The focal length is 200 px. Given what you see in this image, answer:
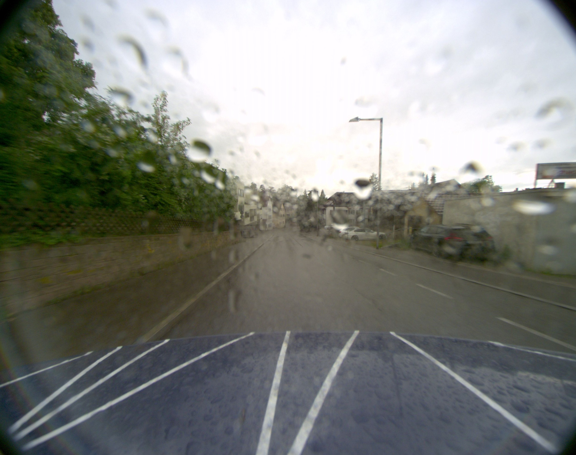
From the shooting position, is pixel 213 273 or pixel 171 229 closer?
pixel 213 273

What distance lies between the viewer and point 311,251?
13.7 m

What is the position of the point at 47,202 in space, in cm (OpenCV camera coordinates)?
(-525, -58, 439)

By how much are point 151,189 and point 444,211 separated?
52.5ft

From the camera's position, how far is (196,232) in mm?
10330

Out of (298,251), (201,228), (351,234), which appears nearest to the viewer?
(201,228)

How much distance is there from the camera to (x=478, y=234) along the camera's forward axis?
25.7 feet

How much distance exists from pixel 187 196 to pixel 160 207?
7.03 feet

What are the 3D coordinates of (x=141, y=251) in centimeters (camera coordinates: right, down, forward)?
(-446, 65, 612)

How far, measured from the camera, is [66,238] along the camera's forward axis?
4.88 m

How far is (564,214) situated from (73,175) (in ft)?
47.1

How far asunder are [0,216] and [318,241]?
21255mm

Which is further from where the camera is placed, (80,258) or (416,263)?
(416,263)

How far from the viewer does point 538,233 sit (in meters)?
6.87

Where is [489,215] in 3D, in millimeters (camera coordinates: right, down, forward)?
(8646, -598, 8746)

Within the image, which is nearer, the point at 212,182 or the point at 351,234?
the point at 212,182

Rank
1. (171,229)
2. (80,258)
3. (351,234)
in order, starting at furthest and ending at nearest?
(351,234) → (171,229) → (80,258)

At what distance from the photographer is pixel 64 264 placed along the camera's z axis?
3995 mm

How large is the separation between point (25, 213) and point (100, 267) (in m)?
1.63

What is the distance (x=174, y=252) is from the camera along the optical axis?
26.1 feet

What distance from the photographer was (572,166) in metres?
6.87

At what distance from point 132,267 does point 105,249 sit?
991mm

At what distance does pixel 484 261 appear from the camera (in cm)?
862
